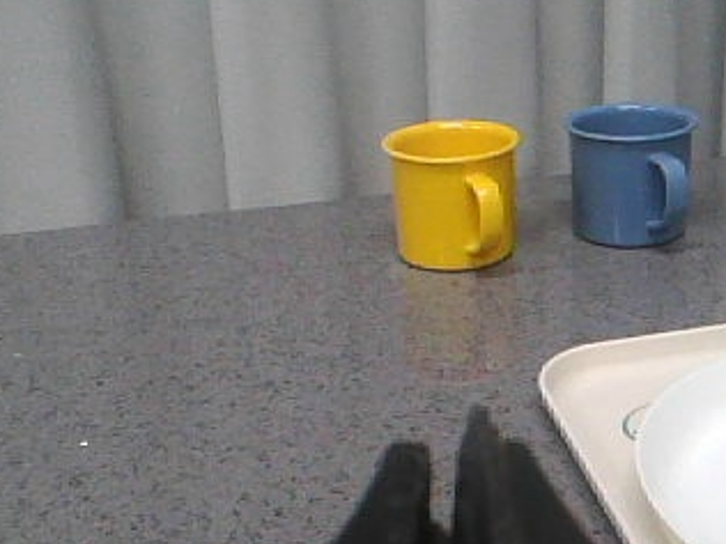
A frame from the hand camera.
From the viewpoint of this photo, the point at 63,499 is 447 mm away.
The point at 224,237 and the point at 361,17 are 171 mm apart.
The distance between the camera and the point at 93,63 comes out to 721 mm.
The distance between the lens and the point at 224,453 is 469 mm.
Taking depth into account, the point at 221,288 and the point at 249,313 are 44 mm apart.
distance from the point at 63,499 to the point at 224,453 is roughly 63 mm
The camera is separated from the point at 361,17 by 740 mm.
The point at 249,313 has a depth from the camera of 600 mm.
